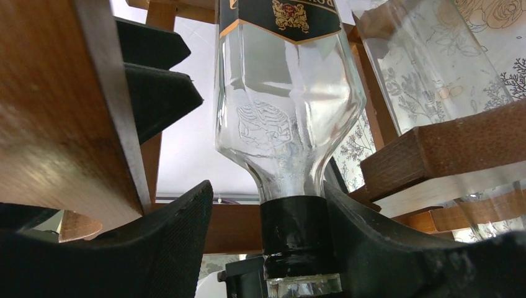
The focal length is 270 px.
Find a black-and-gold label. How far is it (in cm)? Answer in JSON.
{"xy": [300, 20], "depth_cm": 12.2}
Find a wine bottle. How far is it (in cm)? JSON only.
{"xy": [291, 97], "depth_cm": 11.1}
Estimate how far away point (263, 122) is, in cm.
11.1
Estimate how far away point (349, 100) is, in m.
0.117
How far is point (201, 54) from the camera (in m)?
0.420
